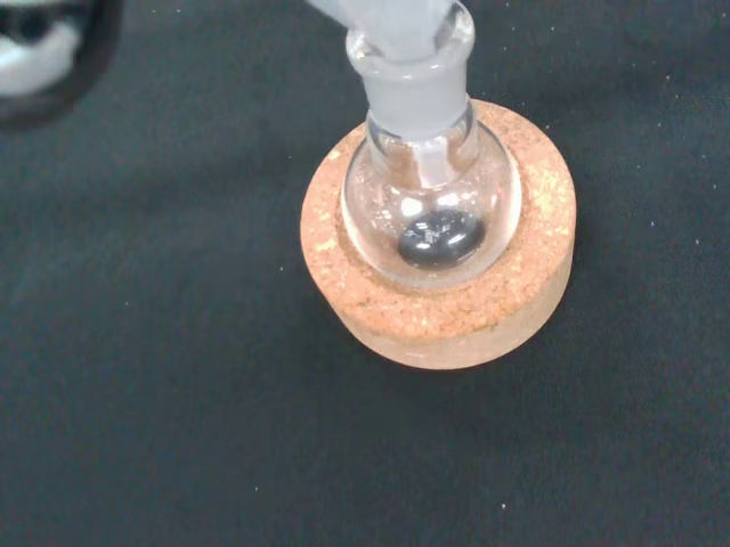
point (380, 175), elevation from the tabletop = 5.0 centimeters
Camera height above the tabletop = 20.0 centimeters
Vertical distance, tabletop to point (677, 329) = 0.0 centimeters
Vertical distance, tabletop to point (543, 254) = 3.0 centimeters
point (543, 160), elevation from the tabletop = 3.0 centimeters
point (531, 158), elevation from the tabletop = 3.0 centimeters
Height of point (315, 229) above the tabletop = 3.0 centimeters
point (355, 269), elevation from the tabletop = 3.0 centimeters
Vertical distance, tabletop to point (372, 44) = 9.2 centimeters
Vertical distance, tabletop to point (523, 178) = 3.0 centimeters
